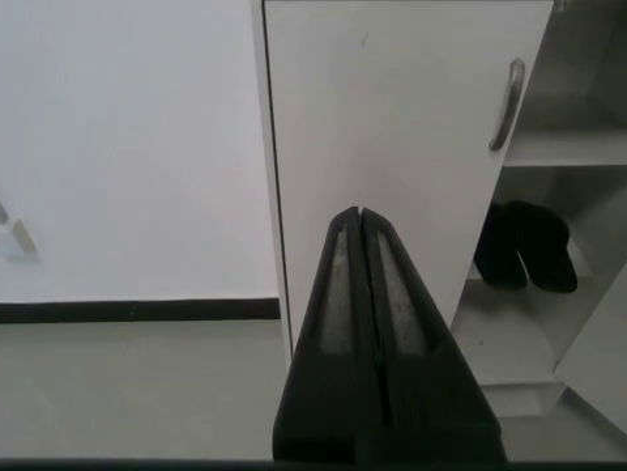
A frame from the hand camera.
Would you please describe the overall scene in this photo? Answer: A dark gripper points toward a white cabinet that stands beside a white wall with a black baseboard. On the right, the cabinet's shelves are exposed, and some dark items rest inside. The floor is pale and smooth.
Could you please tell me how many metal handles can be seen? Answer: There is one metal handle in view.
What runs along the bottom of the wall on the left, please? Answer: A black baseboard.
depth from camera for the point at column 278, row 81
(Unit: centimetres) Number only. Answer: 43.6
